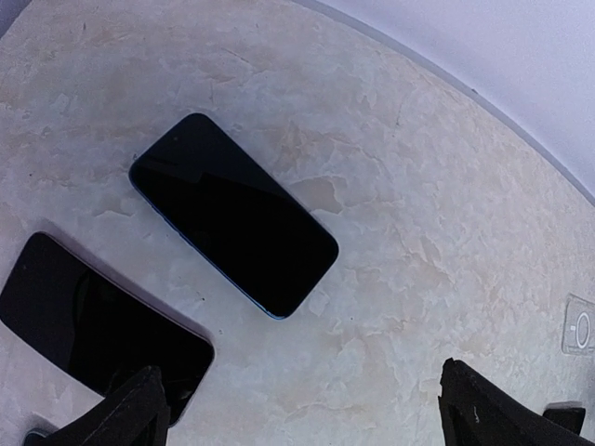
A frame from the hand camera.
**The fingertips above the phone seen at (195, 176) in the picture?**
No.

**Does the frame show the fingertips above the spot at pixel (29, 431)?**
Yes.

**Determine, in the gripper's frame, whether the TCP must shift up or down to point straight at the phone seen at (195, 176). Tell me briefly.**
Go up.

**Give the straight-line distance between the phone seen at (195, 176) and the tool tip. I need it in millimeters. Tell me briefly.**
Approximately 158 mm.

